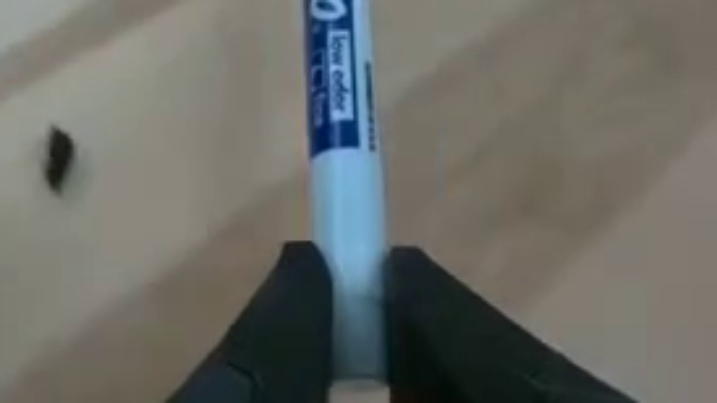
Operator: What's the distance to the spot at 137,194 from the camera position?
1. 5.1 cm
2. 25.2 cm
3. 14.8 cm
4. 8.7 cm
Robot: 3
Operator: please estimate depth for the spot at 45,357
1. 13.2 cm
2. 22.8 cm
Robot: 1
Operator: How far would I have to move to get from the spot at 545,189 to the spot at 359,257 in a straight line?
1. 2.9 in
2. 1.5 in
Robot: 1
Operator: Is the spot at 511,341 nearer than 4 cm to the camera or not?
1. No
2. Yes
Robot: 1
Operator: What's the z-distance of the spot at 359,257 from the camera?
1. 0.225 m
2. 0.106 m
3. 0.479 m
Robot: 2
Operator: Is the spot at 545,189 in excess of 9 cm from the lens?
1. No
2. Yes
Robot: 2
